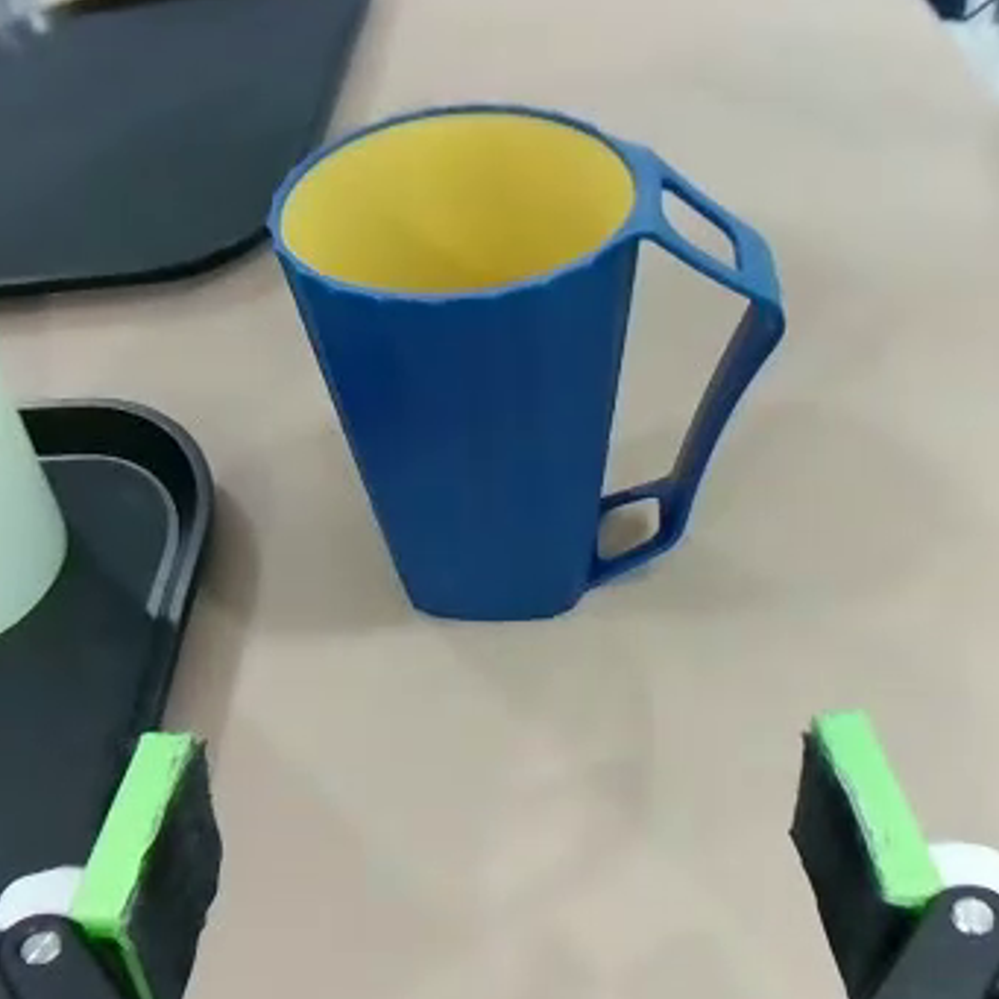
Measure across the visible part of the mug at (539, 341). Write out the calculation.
Real size: about 10.1 cm
Opposite edges: (339, 417), (772, 253)
Size in pixels = sqrt((772 - 339)^2 + (417 - 253)^2) = 463 px
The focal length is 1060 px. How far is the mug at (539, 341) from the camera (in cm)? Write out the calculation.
Distance = focal length * real size / size in pixels = 1060 * 10.1 / 463 = 23.1 cm
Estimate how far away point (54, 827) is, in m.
0.24
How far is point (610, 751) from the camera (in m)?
0.25
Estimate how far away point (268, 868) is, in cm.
23.6
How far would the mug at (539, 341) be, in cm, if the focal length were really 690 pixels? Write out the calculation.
Distance = focal length * real size / size in pixels = 690 * 10.1 / 463 = 15.1 cm
